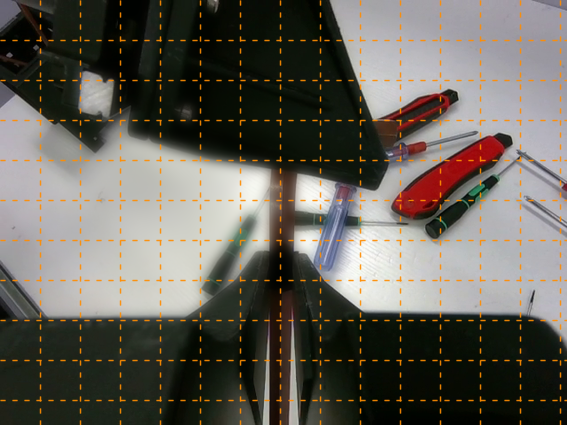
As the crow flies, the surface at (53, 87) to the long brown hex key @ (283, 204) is 38.8 centimeters.
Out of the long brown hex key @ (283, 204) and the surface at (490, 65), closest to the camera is the long brown hex key @ (283, 204).
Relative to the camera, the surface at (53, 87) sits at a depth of 39.0 centimeters.
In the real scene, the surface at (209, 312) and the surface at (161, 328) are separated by 5.0 centimeters, point to point.
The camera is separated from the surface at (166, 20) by 8.9 centimeters.
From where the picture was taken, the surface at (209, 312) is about 8.3 centimeters away.
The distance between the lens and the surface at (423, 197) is 35.7 centimeters.
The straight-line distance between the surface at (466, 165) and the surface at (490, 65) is 16.2 centimeters.
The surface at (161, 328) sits 3.4 centimeters from the camera.
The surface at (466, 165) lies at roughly 36.4 centimeters from the camera.
